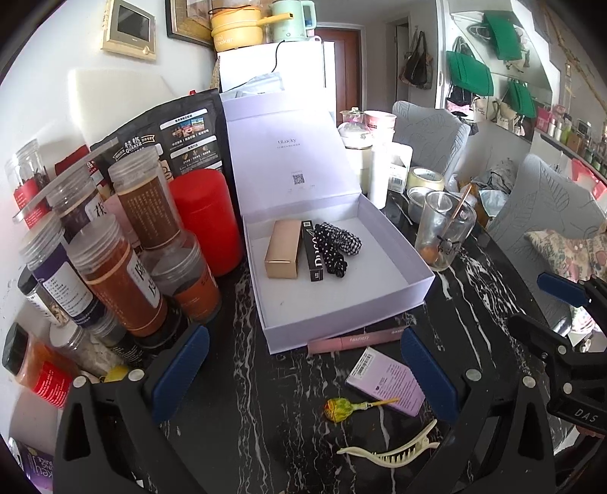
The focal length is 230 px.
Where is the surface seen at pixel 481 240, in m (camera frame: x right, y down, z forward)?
(0.383, -0.036, 0.390)

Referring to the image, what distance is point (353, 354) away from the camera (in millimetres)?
258

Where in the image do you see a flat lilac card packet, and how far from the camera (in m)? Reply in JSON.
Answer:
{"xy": [387, 382], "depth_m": 0.213}

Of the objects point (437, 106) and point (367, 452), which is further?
point (437, 106)

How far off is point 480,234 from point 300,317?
432 millimetres

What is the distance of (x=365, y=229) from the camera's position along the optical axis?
42.0 centimetres

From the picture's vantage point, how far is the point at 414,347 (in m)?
0.090

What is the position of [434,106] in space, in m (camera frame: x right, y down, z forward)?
(1.121, -1.268, 1.427)

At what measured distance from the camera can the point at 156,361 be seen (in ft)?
0.243

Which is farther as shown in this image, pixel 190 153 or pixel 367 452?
pixel 190 153

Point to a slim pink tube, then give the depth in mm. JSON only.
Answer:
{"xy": [357, 339], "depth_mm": 258}

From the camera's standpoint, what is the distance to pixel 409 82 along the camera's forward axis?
1562mm

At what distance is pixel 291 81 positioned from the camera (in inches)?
31.28

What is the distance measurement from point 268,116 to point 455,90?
186.7 cm

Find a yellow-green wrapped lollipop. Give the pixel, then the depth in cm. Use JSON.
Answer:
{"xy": [342, 409], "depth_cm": 19.1}

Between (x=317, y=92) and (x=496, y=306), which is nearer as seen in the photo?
(x=496, y=306)

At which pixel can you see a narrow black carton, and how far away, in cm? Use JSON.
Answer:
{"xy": [313, 255], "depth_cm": 34.2}

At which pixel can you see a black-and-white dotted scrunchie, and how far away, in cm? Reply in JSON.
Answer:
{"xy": [338, 243], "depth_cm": 37.2}

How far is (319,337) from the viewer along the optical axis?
0.270 meters

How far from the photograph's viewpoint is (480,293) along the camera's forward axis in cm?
29.9

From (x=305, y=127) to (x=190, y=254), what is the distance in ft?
1.131

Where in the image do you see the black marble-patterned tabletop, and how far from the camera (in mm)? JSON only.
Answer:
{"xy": [243, 410], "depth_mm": 212}

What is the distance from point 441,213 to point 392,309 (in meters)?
0.145
